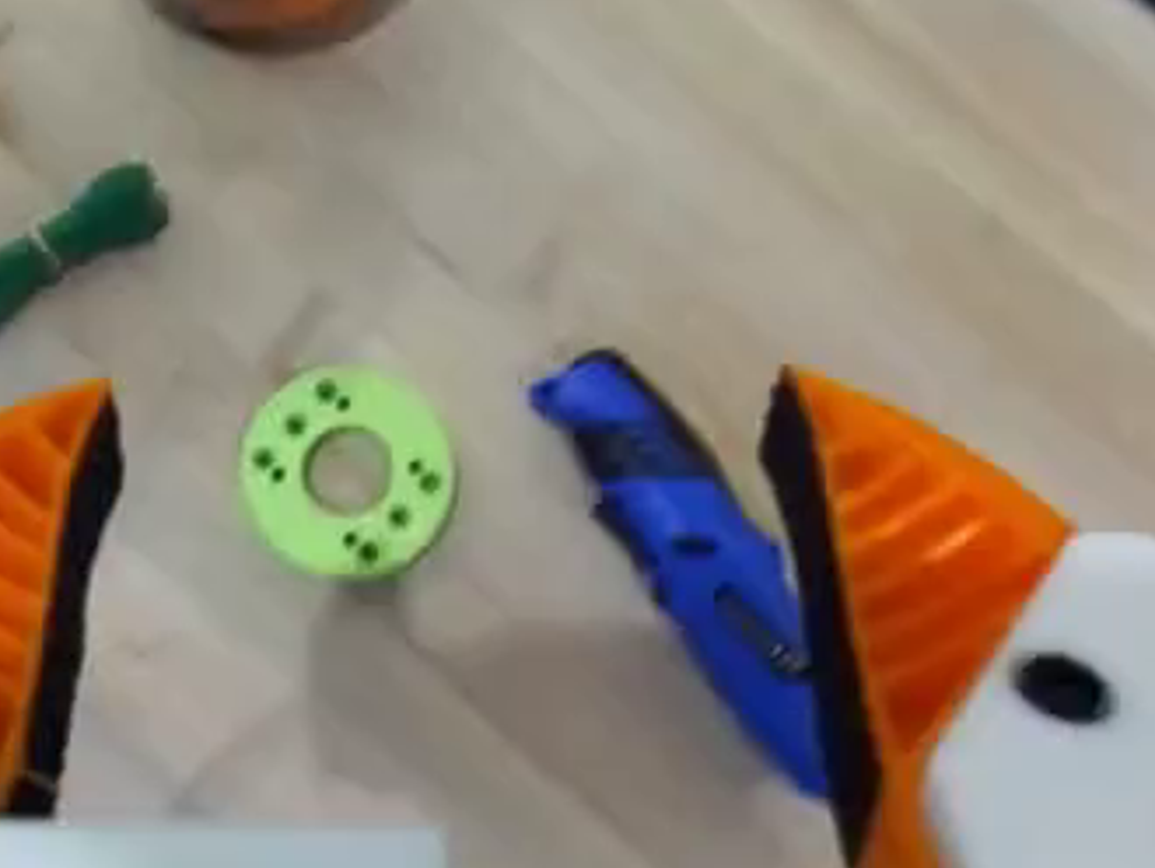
> open gripper how much for the green disc at <341, 544>? No need to be exact.
~9 cm.
> the depth at the green disc at <341, 544>? No need to be exact.
~52 cm.
